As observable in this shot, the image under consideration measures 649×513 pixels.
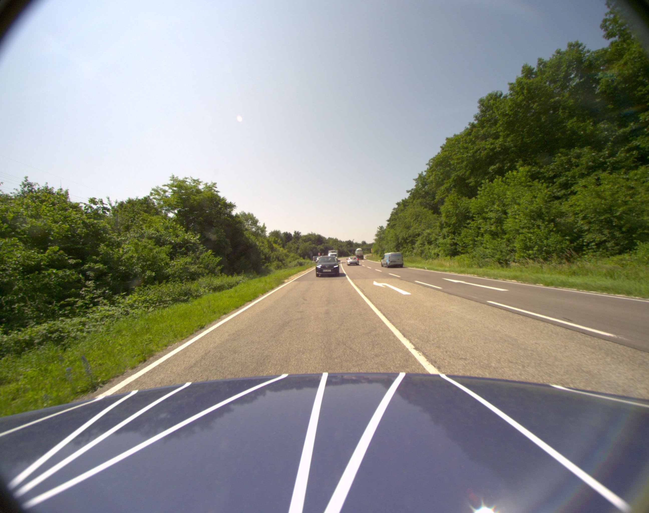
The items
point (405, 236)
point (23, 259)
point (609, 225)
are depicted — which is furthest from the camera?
point (405, 236)

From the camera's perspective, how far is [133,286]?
31.4 feet

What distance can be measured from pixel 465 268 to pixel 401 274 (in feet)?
21.4

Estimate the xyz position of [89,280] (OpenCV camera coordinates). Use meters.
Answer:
(-8.61, 0.79, 8.31)

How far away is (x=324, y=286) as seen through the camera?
42.2ft

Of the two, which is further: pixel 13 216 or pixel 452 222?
pixel 452 222

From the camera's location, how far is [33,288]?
20.1 feet

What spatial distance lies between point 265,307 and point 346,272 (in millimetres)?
15521

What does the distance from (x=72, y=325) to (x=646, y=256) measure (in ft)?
68.5

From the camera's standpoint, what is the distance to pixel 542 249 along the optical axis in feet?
46.2

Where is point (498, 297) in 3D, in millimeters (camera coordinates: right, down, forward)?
(6193, 1384, 8159)

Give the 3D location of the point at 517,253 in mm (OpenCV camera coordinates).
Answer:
(13653, -384, 16205)

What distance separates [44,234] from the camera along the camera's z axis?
7759mm

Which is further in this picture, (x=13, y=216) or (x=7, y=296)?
(x=13, y=216)

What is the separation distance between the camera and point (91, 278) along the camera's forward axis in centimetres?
789

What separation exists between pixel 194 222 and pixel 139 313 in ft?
49.7

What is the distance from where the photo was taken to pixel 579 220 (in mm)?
14206

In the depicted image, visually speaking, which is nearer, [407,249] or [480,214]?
[480,214]

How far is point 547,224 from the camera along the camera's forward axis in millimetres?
14037

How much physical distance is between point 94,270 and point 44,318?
231 cm

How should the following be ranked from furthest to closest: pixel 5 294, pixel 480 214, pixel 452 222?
1. pixel 452 222
2. pixel 480 214
3. pixel 5 294

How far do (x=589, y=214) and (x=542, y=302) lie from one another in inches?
454

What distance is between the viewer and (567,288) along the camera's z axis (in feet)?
30.1
